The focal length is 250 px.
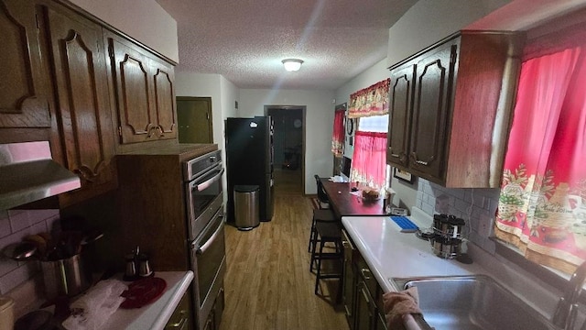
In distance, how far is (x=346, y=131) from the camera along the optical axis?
4297 mm

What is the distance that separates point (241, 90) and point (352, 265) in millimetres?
4355

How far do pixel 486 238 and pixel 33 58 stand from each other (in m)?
2.08

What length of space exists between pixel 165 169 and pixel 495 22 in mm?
1620

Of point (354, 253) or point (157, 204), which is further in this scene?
point (354, 253)

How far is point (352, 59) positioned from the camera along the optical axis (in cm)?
279

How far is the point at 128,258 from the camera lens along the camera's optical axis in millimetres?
1271

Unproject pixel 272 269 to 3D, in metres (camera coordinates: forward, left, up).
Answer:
(2.87, 0.24, -1.19)

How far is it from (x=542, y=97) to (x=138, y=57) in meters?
1.94

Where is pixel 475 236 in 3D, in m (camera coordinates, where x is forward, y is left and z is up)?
(1.46, -1.06, -0.42)

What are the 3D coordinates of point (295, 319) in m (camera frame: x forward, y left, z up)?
(2.15, -0.02, -1.32)

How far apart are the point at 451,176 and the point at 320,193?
2650mm

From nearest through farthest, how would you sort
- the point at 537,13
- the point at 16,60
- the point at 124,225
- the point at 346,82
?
the point at 16,60, the point at 537,13, the point at 124,225, the point at 346,82

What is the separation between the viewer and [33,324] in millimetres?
931

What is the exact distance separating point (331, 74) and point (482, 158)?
2770 mm

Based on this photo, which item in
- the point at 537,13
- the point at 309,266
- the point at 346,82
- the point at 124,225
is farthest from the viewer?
the point at 346,82

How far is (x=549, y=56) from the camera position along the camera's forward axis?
3.34 ft

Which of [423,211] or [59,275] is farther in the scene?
[423,211]

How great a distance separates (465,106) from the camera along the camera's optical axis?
3.87 feet

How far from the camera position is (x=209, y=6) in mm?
1547

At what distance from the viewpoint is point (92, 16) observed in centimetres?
102

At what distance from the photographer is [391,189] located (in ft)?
8.43

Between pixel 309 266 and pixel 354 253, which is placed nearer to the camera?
pixel 354 253
